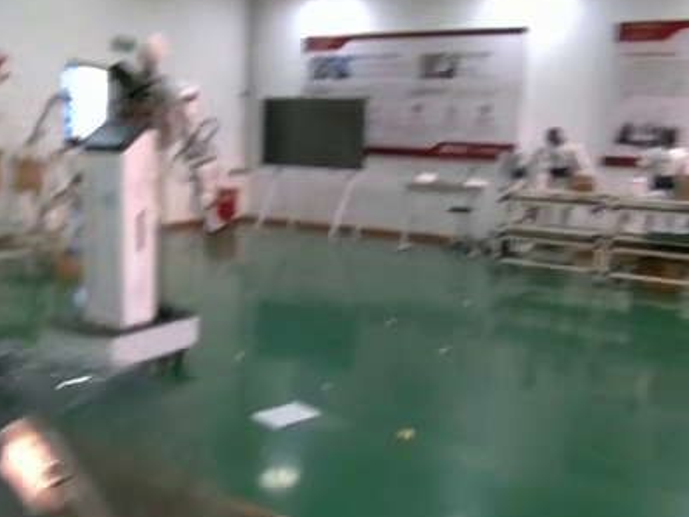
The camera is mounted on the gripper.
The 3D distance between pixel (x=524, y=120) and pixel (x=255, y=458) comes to 16.9 ft.
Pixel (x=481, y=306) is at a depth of 16.2 ft.
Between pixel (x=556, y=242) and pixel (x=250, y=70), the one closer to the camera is pixel (x=556, y=242).
